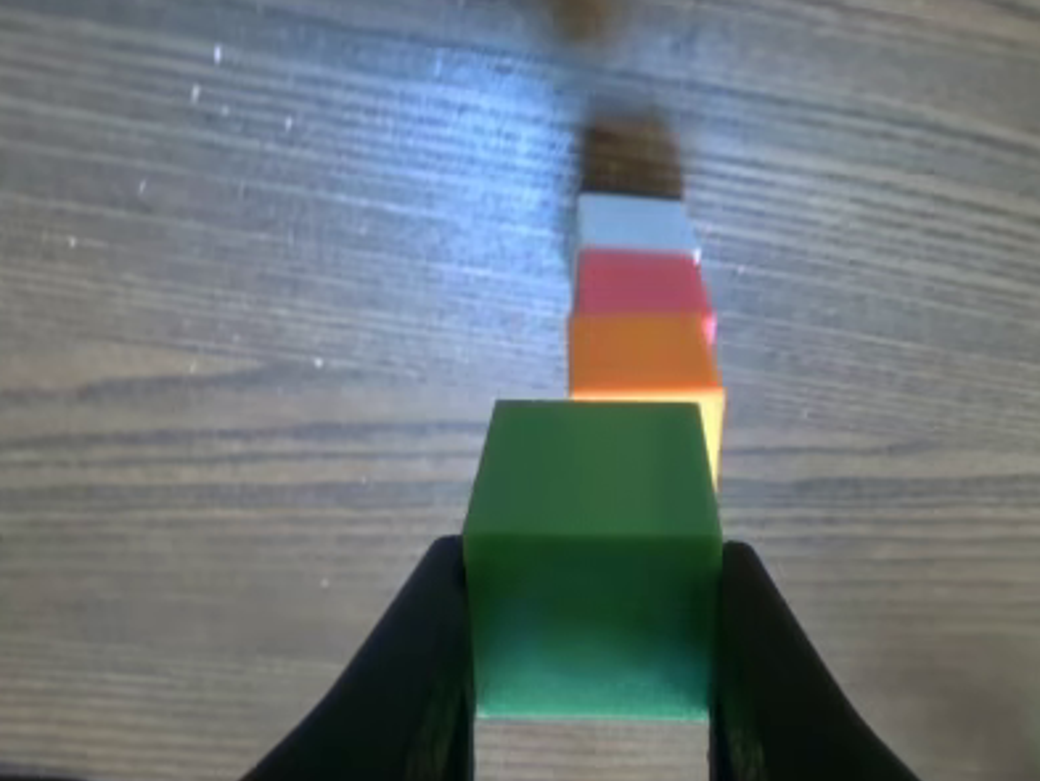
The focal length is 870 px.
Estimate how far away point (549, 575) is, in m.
0.087
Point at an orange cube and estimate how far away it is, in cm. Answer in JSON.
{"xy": [644, 361], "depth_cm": 15.0}
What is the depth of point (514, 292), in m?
0.219
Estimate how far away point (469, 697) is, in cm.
9.4
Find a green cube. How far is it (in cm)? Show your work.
Position in the image: (591, 514)
Opposite edges: (592, 403), (592, 716)
Apparent size = 716 − 403 = 313 px
Physical size ≈ 3.5 cm
Depth = focal length × physical size / apparent size = 870 × 3.5 / 313 = 9.7 cm
